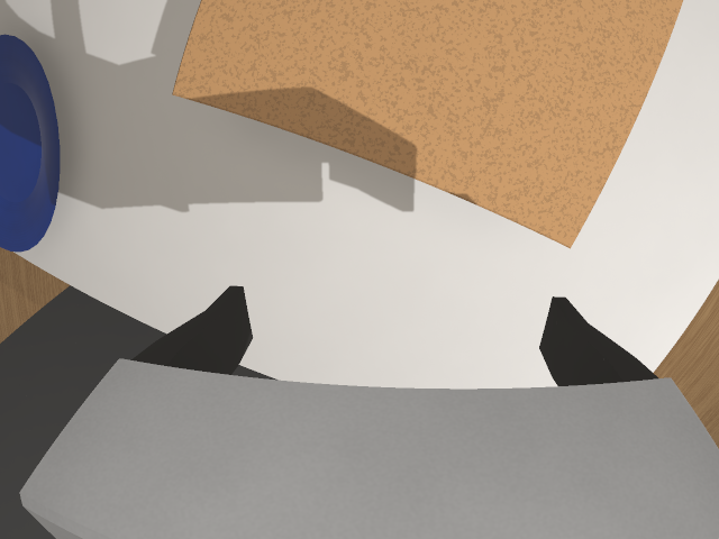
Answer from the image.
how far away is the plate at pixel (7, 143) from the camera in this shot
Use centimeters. 19.8 centimeters
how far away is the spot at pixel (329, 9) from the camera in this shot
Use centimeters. 10.8 centimeters
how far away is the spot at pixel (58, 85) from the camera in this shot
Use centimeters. 18.4 centimeters
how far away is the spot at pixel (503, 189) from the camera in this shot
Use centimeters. 12.8 centimeters
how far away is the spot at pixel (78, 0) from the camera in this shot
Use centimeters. 15.9 centimeters
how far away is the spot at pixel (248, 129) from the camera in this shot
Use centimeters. 19.1 centimeters
